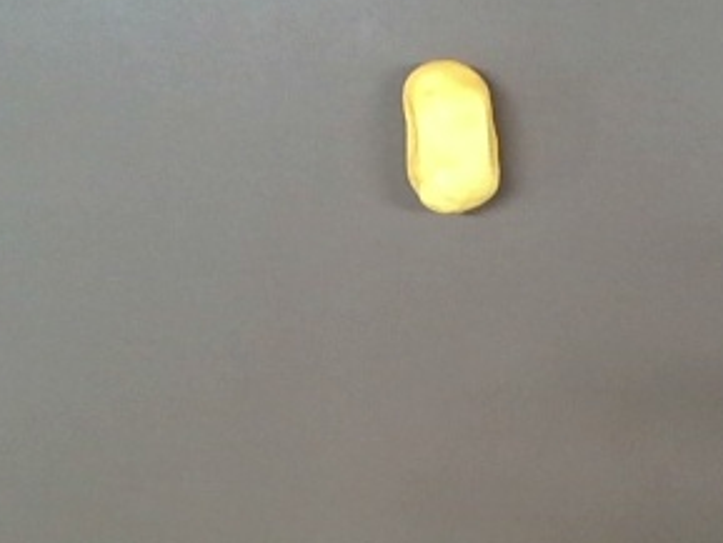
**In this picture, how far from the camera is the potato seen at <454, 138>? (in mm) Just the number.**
582

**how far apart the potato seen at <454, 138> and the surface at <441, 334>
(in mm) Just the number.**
141

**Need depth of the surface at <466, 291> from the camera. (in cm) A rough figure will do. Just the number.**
65

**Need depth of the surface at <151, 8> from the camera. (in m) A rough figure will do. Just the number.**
0.64

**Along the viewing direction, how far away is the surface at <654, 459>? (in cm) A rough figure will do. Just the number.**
65

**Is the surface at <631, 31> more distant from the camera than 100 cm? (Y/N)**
N

